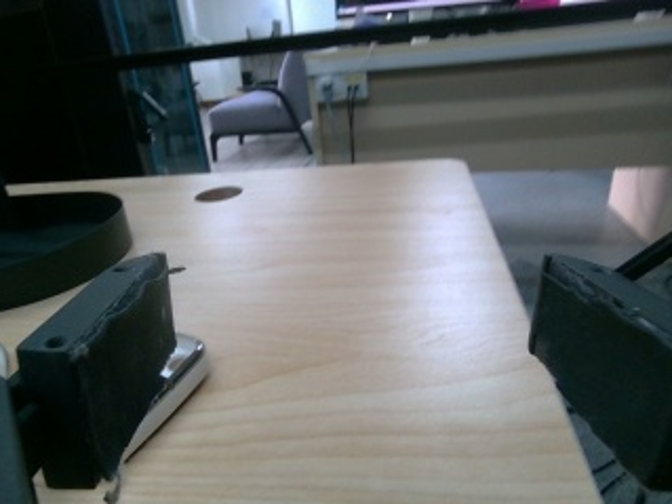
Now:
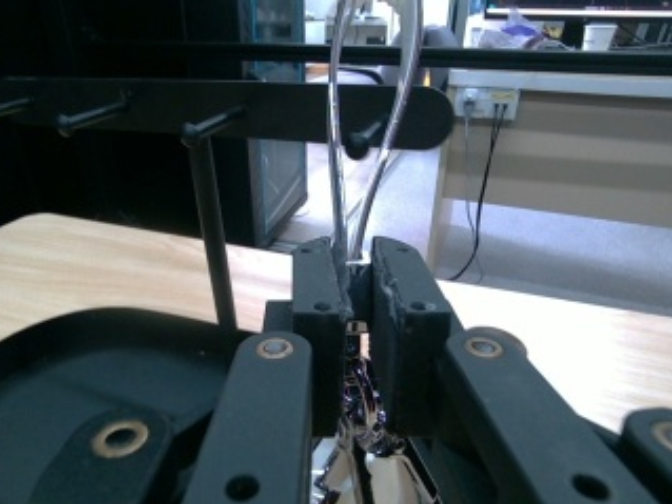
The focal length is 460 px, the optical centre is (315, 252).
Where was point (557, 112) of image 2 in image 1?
[400, 86]
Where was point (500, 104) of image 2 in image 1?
[352, 86]
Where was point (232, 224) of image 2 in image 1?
hidden
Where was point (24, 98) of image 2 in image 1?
out of view
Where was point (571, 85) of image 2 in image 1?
[406, 61]
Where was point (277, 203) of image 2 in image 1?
hidden
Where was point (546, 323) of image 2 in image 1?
[269, 179]
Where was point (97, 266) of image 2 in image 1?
out of view
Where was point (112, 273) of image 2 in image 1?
out of view
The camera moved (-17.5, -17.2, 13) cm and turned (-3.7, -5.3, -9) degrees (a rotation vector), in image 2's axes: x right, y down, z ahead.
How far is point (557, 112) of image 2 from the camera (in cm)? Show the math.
In image 1: (400, 86)
Lens distortion: small
With the camera's turn undone = (400, 86) rotated by (3.7, 5.3, 9) degrees = (476, 67)
Disparity in x = 476 - 557 = -81 px
Pixels from centre = 476 - 315 = 161 px
Depth = (focal length · move right - pixels from centre · move ahead) / disparity = (460 · (-17.5) - 161 · 13) / (-81) = (-8050 - 2093) / (-81) = -10143 / (-81) = 125.2 cm
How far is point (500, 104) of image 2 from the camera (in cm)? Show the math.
In image 1: (352, 86)
Lens distortion: small
With the camera's turn undone = (352, 86) rotated by (3.7, 5.3, 9) degrees = (426, 61)
Disparity in x = 426 - 500 = -74 px
Pixels from centre = 426 - 315 = 111 px
Depth = (focal length · move right - pixels from centre · move ahead) / disparity = (460 · (-17.5) - 111 · 13) / (-74) = (-8050 - 1443) / (-74) = -9493 / (-74) = 128.3 cm
